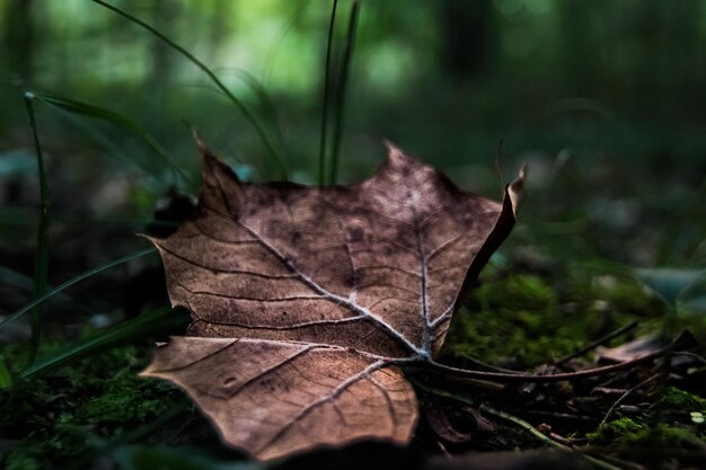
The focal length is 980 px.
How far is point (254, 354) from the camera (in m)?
0.249
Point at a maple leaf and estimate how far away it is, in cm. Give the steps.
Location: (318, 299)
Opposite edges: (176, 383), (514, 187)
Span in pixels = √((514 − 176)² + (383 − 187)²) = 391 px
Actual span ≈ 10.9 cm
Distance = focal length × actual span ÷ span in pixels = 980 × 10.9 ÷ 391 = 27.3 cm
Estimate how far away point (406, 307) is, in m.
0.277
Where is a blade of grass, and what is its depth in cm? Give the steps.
Location: (41, 237)
Opposite edges: (29, 92), (32, 363)
Span in pixels = √((32 − 29)² + (363 − 92)²) = 271 px
Actual span ≈ 7.7 cm
Distance = focal length × actual span ÷ span in pixels = 980 × 7.7 ÷ 271 = 27.8 cm
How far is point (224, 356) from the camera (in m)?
0.245
